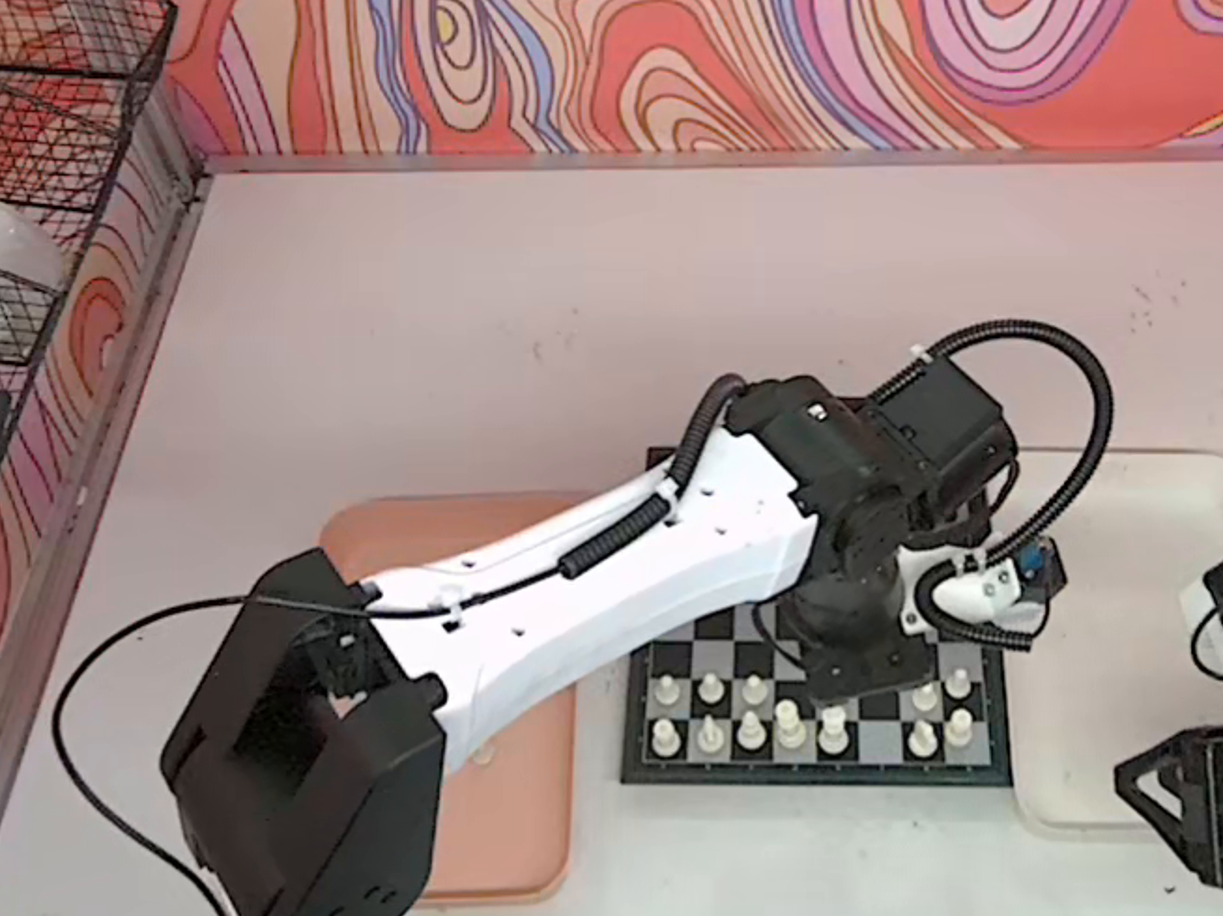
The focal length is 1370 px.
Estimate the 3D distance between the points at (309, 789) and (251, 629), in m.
0.060
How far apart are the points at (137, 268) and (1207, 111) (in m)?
0.973
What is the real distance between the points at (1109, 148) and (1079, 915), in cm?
69.9
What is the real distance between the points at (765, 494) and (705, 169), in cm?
73.8
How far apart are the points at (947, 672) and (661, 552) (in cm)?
42.8
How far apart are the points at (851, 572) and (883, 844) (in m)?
0.330
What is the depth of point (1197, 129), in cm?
127.2
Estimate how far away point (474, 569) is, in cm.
50.0
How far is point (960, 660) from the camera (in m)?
0.902
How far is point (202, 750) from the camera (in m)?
0.486
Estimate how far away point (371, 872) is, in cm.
46.9
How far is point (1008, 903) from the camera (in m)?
0.837
